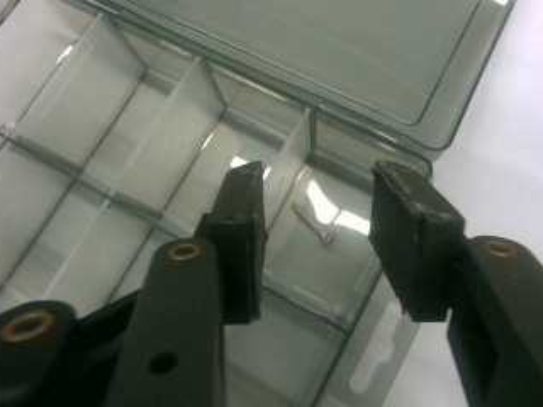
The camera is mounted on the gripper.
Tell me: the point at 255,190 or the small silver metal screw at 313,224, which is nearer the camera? the point at 255,190
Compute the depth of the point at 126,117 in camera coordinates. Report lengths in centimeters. 19.0 centimeters
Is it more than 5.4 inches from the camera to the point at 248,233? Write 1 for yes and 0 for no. 0
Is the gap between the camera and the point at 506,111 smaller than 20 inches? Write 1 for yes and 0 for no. 1
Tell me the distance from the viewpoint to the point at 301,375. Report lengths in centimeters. 15.3 centimeters
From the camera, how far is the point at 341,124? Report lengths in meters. 0.135 meters
